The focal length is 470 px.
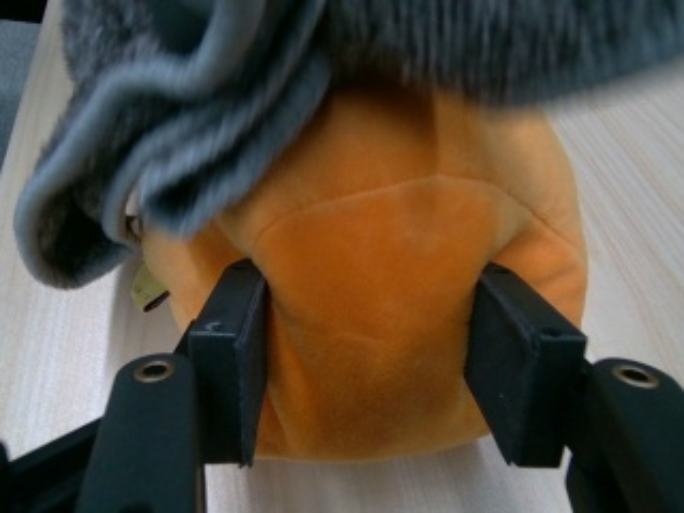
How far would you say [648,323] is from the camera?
0.200m

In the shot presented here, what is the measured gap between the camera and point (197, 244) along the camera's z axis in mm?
91

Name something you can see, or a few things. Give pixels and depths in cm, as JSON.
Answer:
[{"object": "orange plush toy", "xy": [379, 244], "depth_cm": 8.0}]

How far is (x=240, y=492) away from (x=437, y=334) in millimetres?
91

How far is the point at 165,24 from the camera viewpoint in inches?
2.90

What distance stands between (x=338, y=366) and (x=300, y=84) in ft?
0.169

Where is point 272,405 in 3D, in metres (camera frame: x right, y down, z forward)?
(-0.014, 0.030, 0.094)

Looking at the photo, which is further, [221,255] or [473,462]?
[473,462]

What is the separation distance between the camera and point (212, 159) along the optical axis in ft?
0.283

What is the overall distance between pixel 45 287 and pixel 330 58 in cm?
14.8

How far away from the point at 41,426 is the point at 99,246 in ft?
0.228

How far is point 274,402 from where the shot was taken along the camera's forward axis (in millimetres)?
93

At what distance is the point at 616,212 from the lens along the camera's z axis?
23.8 cm

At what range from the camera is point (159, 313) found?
17.0cm

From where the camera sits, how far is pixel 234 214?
82 millimetres

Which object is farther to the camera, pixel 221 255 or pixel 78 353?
pixel 78 353

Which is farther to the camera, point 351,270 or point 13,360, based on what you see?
point 13,360

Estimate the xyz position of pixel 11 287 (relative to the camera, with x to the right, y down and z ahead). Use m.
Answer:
(-0.124, 0.012, 0.167)
